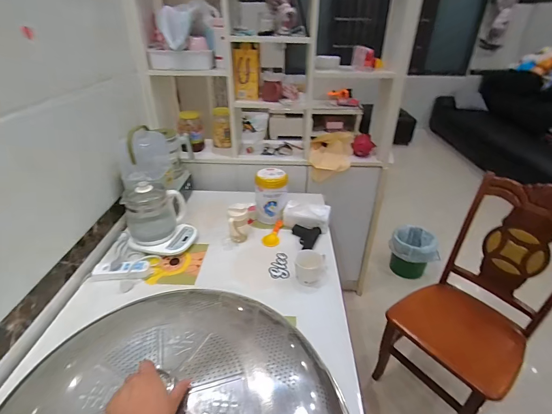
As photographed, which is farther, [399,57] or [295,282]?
[399,57]

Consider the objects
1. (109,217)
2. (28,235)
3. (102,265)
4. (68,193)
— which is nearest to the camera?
(28,235)

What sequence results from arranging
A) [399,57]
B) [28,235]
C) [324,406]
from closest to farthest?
[324,406] < [28,235] < [399,57]

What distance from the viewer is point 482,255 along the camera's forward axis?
133.7 cm

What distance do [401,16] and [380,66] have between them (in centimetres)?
27.7

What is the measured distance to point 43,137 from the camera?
72.2cm

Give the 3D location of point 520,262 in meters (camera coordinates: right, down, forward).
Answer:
(0.985, 0.223, 1.234)

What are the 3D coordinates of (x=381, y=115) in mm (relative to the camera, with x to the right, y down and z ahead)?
(503, -435, 1460)

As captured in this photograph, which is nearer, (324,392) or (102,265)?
(324,392)

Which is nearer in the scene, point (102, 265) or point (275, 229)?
point (102, 265)

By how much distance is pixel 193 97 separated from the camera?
103.55 inches

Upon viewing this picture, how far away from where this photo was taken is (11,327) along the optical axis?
0.696 meters

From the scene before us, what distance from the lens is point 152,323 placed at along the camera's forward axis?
64.2 centimetres

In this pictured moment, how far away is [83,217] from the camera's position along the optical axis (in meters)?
0.903

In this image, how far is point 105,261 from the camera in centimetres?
98.6

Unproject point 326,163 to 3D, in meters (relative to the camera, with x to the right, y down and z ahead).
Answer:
(0.246, -0.211, 1.485)

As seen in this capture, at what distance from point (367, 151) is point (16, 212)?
4.472 feet

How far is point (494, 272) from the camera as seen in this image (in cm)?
131.3

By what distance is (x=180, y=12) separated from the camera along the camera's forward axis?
3.877 ft

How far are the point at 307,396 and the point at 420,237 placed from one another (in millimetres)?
1864

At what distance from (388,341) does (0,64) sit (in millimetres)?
1633

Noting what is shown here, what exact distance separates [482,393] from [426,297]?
349 mm

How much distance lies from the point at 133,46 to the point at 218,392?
127.5 centimetres
